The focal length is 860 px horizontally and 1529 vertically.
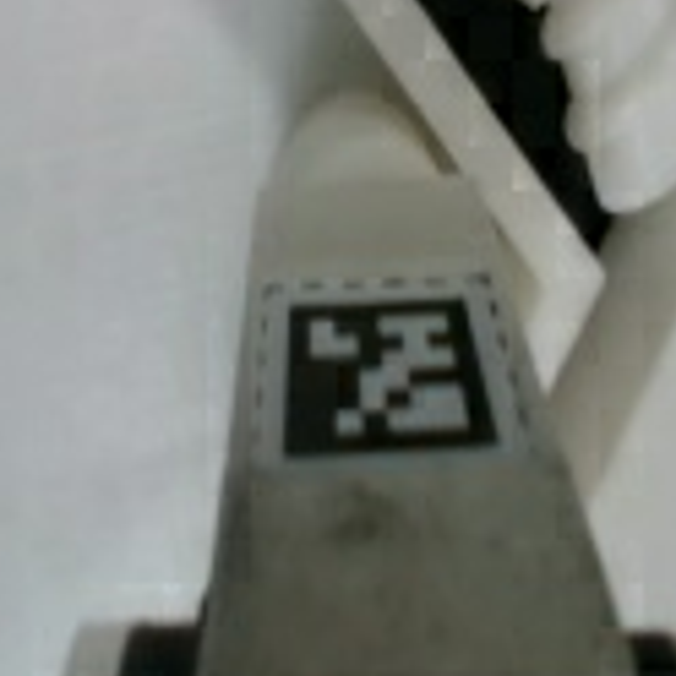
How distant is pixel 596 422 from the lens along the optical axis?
0.142 meters

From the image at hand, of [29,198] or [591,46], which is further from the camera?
[29,198]

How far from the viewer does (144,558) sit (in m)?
0.163

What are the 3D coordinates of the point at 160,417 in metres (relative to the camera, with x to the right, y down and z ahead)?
(-0.032, 0.008, 0.158)

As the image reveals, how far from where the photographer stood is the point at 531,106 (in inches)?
6.02

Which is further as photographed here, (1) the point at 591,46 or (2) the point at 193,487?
(2) the point at 193,487

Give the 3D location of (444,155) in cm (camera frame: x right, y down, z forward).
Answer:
(1.7, -1.7, 13.7)

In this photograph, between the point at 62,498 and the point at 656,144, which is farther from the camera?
the point at 62,498

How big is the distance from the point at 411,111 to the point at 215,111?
34mm

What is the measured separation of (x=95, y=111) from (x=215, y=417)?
37mm

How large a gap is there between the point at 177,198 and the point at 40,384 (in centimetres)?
3.1

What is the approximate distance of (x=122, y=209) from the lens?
0.496ft

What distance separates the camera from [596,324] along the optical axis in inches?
5.92

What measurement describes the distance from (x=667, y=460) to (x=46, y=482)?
107 millimetres

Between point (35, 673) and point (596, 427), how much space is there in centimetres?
10.6

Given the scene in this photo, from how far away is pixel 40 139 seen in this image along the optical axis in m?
0.148

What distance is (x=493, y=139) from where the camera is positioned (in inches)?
5.35

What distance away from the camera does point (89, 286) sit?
0.153 meters

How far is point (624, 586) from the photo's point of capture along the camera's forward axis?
13.9 centimetres

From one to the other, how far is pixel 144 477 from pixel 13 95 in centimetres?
4.5

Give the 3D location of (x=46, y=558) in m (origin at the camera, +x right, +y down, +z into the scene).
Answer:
(-0.054, 0.023, 0.162)
